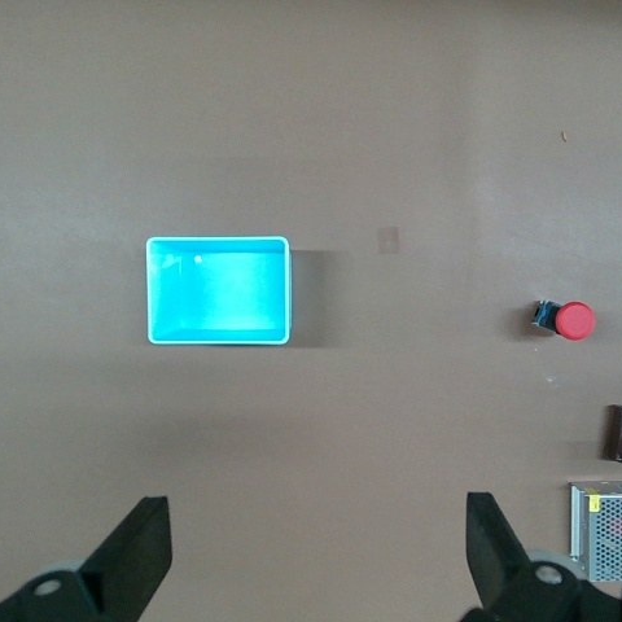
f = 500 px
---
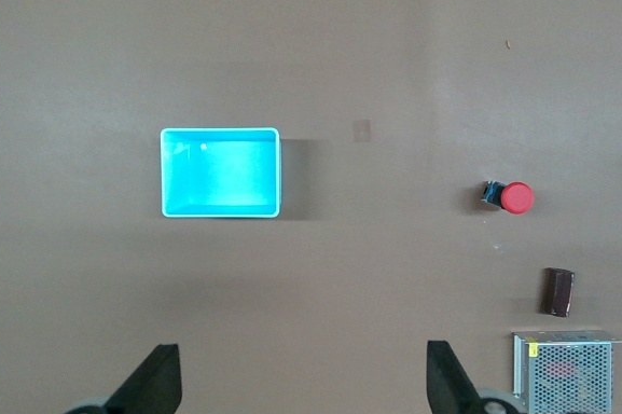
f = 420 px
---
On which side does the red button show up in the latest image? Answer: right
